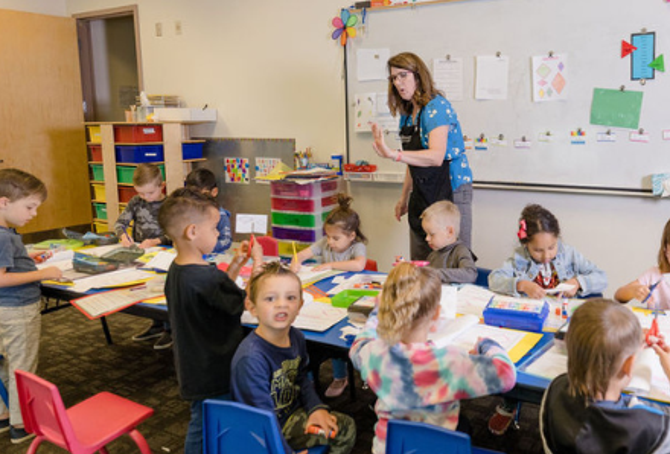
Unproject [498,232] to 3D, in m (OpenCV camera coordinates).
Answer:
(1.05, 0.03, 3.76)

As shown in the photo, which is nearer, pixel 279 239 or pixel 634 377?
pixel 634 377

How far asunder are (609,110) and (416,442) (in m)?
2.54

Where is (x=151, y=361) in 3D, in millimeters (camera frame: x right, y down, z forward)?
(-991, 732, 3398)

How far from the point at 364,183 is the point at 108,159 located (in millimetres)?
2303

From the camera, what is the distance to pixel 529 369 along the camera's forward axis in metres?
1.56

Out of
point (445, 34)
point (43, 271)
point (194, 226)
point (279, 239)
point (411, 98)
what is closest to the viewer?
point (194, 226)

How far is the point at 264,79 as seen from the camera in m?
4.64

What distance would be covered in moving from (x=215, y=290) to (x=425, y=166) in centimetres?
139

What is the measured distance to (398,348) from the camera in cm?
149

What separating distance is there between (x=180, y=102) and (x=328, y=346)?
377 centimetres

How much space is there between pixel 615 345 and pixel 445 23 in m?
2.92

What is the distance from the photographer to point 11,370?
2.63 metres

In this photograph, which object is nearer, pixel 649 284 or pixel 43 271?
pixel 649 284

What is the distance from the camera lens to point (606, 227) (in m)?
3.36

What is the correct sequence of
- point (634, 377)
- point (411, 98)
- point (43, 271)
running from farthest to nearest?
point (411, 98)
point (43, 271)
point (634, 377)

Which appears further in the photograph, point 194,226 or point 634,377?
point 194,226

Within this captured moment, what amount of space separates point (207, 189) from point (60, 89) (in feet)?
9.32

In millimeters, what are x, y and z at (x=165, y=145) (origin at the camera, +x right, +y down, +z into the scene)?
(-1326, -646, 4839)

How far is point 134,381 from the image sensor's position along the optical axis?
316 centimetres

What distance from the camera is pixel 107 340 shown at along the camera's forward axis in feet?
12.2

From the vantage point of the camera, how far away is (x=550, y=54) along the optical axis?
3.35m

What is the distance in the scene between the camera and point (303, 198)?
4206 mm
